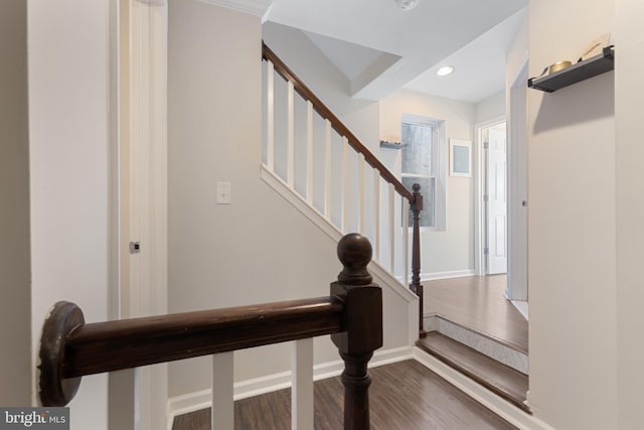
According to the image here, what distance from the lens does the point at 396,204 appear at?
3465 mm

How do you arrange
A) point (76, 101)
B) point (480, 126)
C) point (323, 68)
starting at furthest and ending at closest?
point (480, 126) → point (323, 68) → point (76, 101)

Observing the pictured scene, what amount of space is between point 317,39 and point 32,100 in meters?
2.93

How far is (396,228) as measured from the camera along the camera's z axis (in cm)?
329

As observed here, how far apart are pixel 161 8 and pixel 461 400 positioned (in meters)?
2.64

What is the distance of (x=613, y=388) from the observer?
1077 mm

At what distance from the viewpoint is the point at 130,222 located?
1146 mm

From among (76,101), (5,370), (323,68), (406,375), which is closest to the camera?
(5,370)

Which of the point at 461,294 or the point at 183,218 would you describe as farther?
the point at 461,294

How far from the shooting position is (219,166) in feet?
5.46

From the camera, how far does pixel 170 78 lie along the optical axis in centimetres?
157

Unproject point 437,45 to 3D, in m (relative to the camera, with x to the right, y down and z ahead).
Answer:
(0.89, -1.30, 2.11)

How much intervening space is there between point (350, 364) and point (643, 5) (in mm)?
1428

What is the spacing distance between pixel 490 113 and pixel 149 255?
4.44m

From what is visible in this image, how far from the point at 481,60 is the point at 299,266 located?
3.12 m

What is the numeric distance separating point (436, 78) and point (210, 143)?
3.02 m

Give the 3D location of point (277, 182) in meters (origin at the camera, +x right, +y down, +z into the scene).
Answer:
(-0.29, -0.21, 1.78)

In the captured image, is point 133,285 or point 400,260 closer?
point 133,285

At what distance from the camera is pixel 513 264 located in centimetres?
283

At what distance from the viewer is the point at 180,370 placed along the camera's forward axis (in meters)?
1.59

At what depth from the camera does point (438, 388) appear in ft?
5.84

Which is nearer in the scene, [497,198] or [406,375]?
[406,375]

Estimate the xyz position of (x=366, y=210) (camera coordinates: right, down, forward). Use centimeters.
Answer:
(49, -4, 301)
